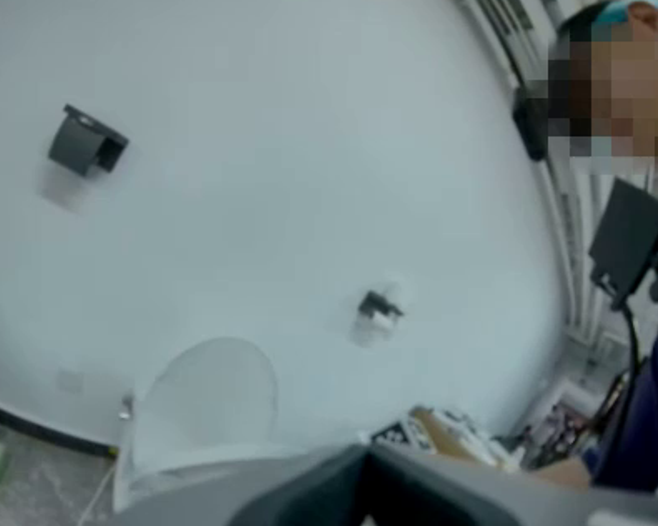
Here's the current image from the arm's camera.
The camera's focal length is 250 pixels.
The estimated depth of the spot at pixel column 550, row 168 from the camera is 1.41 metres.
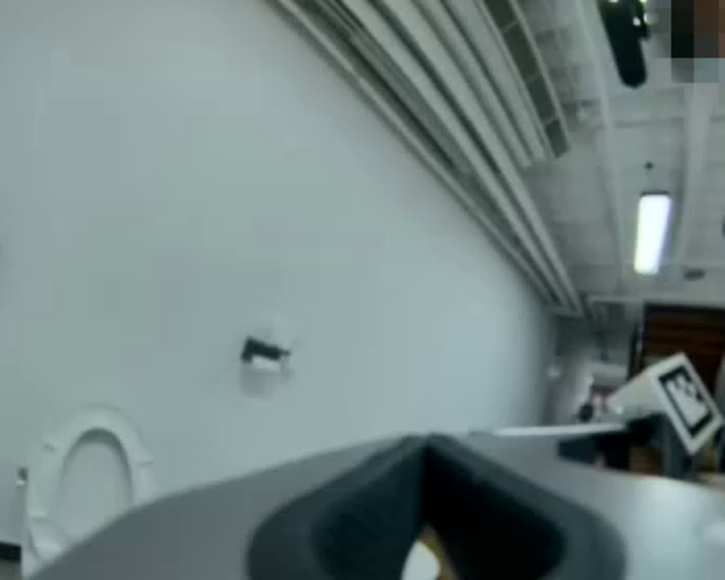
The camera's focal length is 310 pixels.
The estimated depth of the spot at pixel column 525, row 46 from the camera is 1.11 metres.
